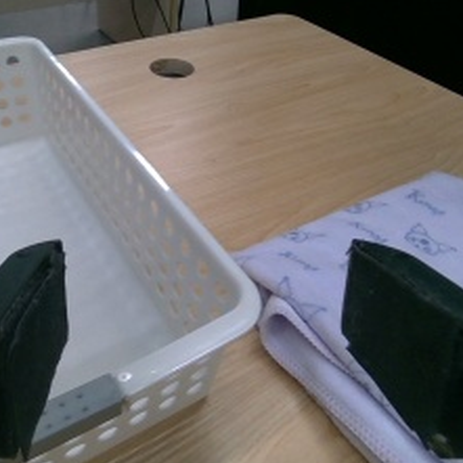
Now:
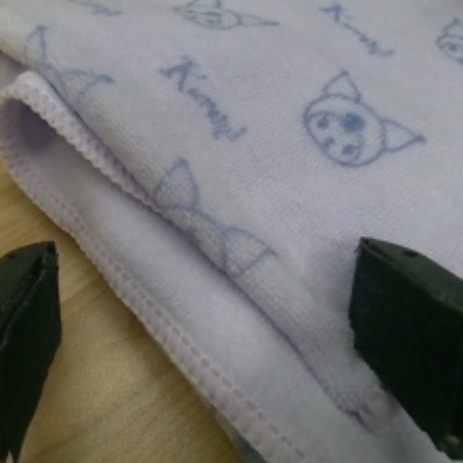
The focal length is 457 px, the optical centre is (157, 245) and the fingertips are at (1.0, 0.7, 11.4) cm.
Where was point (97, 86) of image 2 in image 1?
[320, 313]
